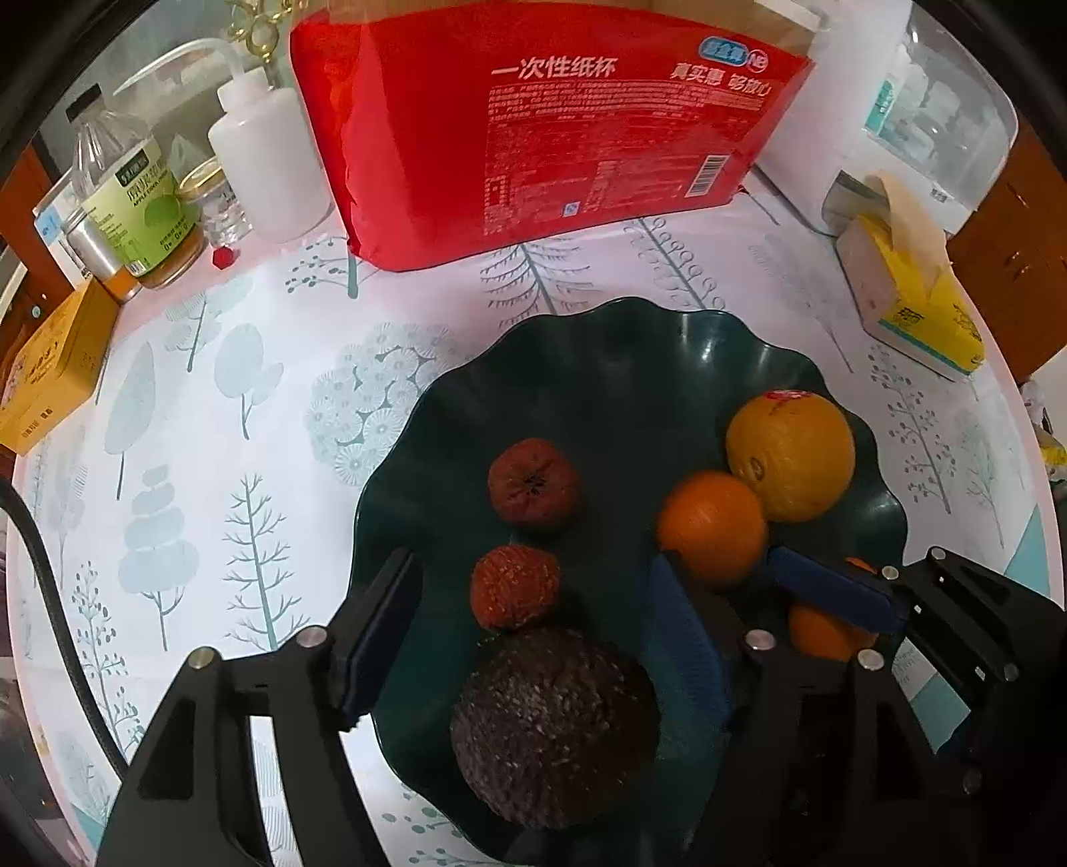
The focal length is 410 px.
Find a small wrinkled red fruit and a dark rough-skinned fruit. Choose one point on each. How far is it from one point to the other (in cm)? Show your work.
Small wrinkled red fruit: pixel (514, 587), depth ≈ 11.8 cm
Dark rough-skinned fruit: pixel (554, 727), depth ≈ 7.9 cm
Difference in the image plane ≈ 2.5 cm
Depth difference = 11.8 − 7.9 = 3.9 cm
Straight-line distance = √(difference in the image plane² + depth difference²) = √(2.5² + 3.9²) = 4.6 cm
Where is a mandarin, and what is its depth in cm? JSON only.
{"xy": [711, 527], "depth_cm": 12.2}
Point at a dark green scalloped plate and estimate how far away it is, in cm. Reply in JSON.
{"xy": [601, 320], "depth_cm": 16.6}
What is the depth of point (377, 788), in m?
0.114
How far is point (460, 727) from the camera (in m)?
0.087
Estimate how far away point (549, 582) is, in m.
0.120
